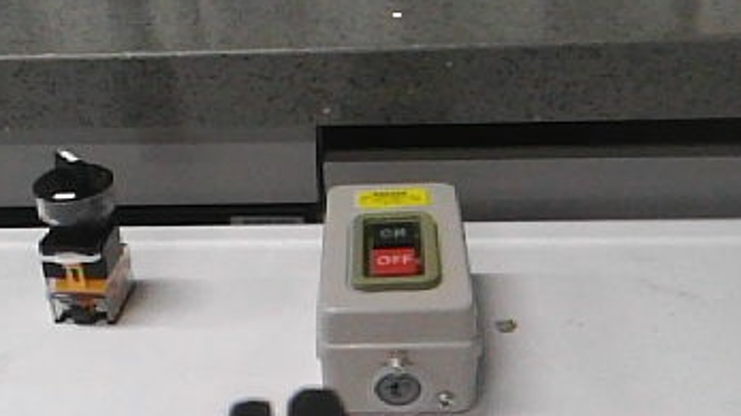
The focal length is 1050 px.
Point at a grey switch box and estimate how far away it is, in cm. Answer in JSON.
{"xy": [398, 331], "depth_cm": 37.7}
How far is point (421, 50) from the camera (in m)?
0.484
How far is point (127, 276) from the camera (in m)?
0.482
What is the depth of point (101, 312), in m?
0.464
